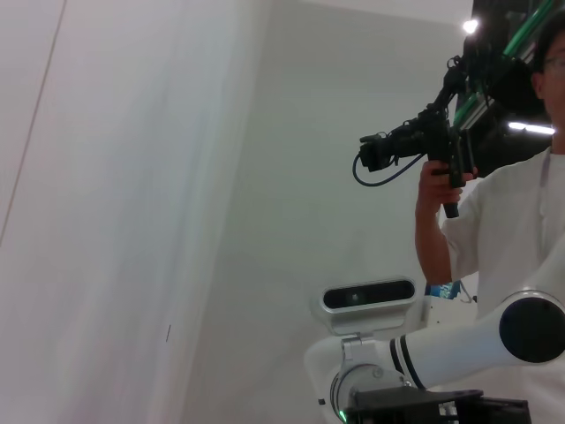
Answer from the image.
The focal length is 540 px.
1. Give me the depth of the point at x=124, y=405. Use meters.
Approx. 1.155 meters.
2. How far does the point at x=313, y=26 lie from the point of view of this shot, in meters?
Approx. 1.896 meters.
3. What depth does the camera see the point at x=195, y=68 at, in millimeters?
Approx. 1213 millimeters.
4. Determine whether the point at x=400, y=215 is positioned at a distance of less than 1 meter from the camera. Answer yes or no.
No.
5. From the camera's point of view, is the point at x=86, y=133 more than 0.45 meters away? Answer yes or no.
Yes.
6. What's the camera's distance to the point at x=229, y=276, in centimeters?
Approx. 176.9 centimeters.
